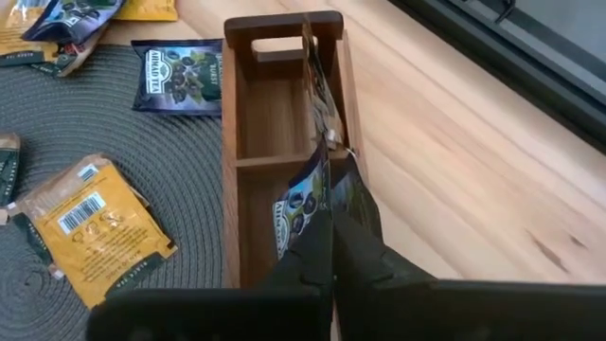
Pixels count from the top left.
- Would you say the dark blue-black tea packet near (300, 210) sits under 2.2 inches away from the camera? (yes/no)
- no
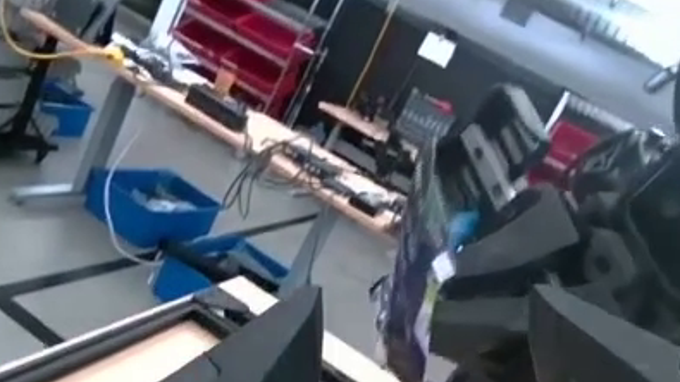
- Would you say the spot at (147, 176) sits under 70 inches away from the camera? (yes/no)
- no
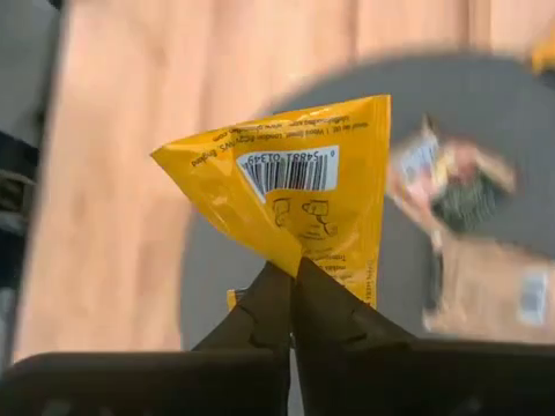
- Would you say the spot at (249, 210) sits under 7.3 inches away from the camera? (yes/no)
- yes
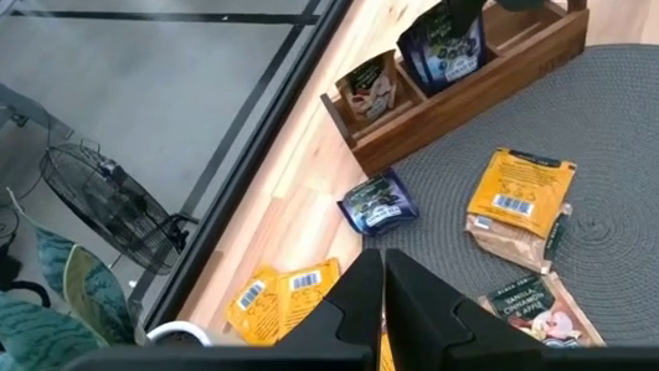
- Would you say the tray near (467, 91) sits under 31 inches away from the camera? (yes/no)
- yes
